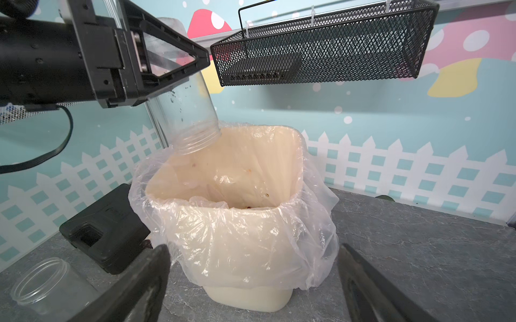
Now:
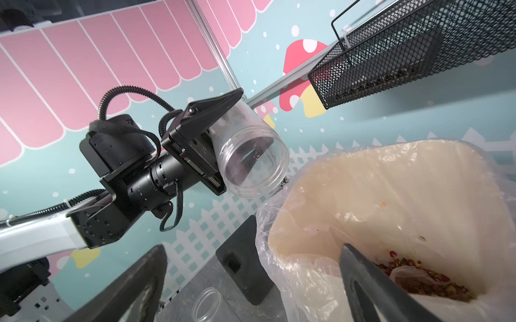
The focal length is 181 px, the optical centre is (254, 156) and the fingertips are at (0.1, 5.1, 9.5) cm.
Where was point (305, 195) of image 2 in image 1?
[190, 156]
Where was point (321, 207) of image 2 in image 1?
[203, 169]
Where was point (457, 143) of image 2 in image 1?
[293, 131]
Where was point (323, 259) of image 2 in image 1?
[197, 197]
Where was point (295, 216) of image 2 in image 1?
[178, 171]
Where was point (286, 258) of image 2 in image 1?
[163, 201]
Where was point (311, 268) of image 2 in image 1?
[186, 204]
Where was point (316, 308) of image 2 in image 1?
[185, 232]
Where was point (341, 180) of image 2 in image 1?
[222, 147]
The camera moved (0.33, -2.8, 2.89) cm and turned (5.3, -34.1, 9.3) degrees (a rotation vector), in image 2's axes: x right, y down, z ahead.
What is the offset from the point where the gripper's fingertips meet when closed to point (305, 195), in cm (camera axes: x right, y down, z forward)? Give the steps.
In image 1: (190, 156)
Lens distortion: small, but non-square pixels can throw off triangulation
Depth by eye ~ 29.9 cm
Right of the camera ~ 8.5 cm
Down from the camera ~ 6.1 cm
From the fingertips = (right, down, depth) - fingertips = (8.5, 6.1, 29.9) - (0.1, 5.1, 9.5) = (8.4, 1.0, 20.4) cm
Between the fingers? no
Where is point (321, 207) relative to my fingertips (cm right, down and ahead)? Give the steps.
In image 1: (203, 169)
Lens distortion: small, but non-square pixels can throw off triangulation
Depth by eye ~ 31.7 cm
Right of the camera ~ 11.9 cm
Down from the camera ~ 8.5 cm
From the fingertips = (right, down, depth) - fingertips = (11.9, 8.5, 31.7) - (0.1, 5.1, 9.5) = (11.8, 3.4, 22.2) cm
Between the fingers? no
